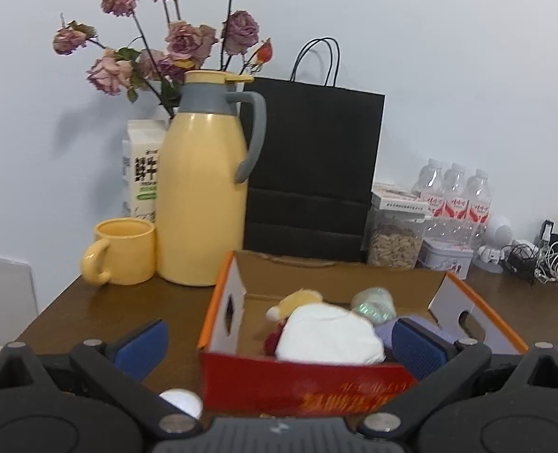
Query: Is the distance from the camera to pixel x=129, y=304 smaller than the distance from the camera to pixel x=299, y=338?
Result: no
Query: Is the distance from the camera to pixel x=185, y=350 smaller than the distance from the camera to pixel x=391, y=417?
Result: no
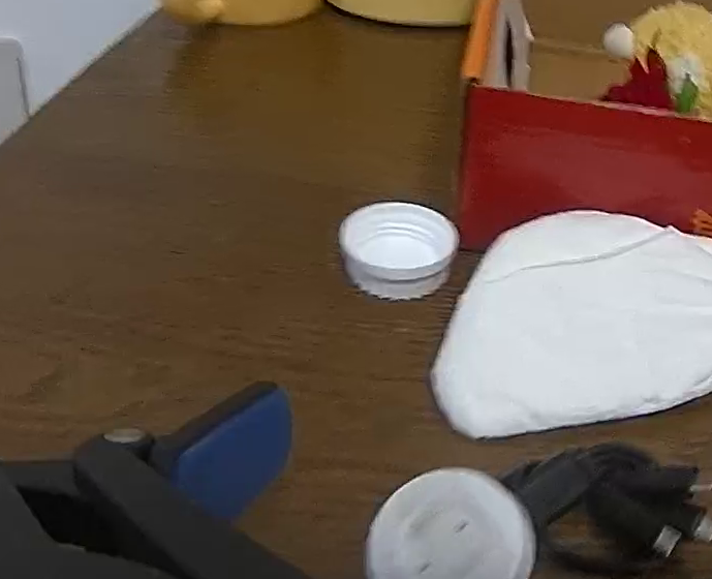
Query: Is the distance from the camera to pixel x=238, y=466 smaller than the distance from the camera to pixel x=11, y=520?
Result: no
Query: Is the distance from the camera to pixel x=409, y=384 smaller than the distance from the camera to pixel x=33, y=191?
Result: yes
